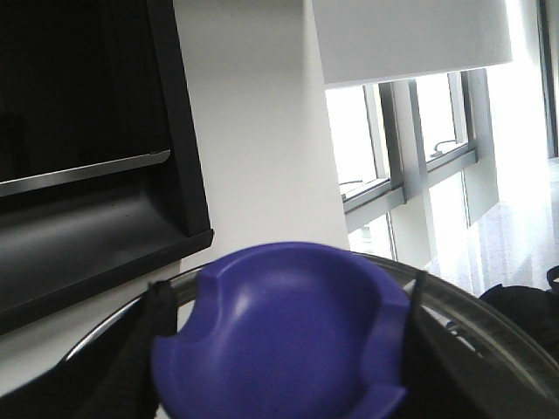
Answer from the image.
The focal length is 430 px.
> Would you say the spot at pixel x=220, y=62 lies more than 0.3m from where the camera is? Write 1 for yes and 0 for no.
1
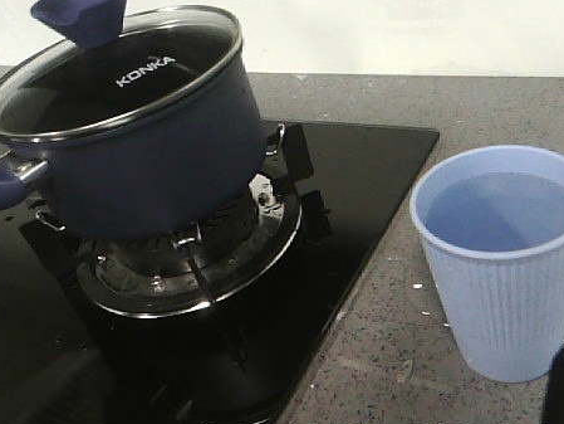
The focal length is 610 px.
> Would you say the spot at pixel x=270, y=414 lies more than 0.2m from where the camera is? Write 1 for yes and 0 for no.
1
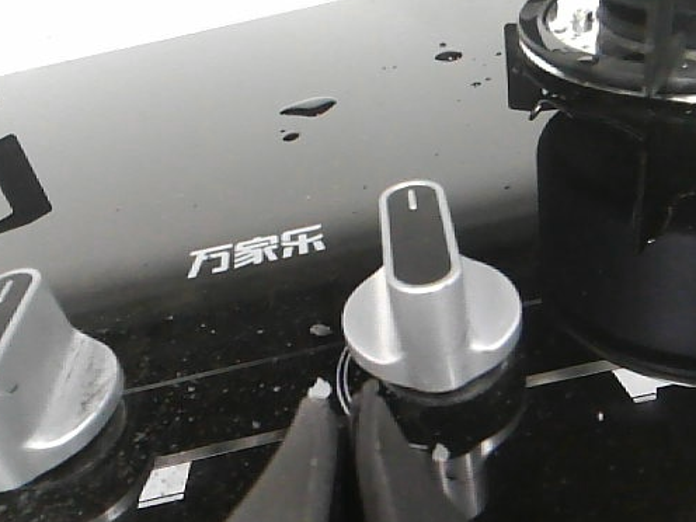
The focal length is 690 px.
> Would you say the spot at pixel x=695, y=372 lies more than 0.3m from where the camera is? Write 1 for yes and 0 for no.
0
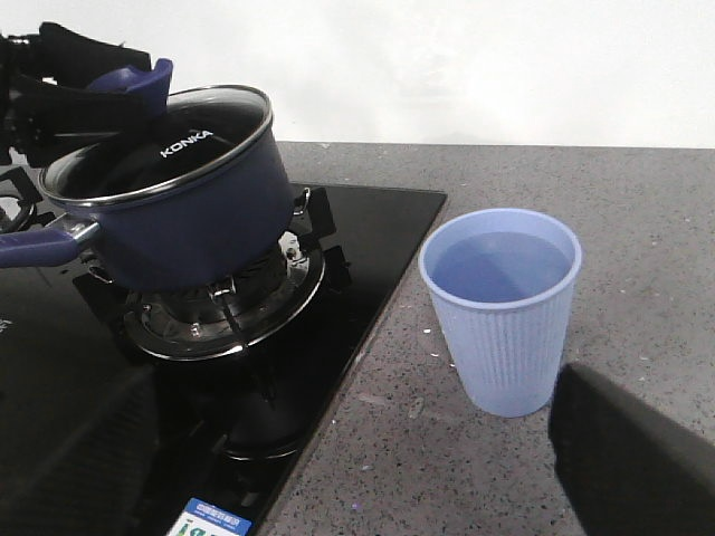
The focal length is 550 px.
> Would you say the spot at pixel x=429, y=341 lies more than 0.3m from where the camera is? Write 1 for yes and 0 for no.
1
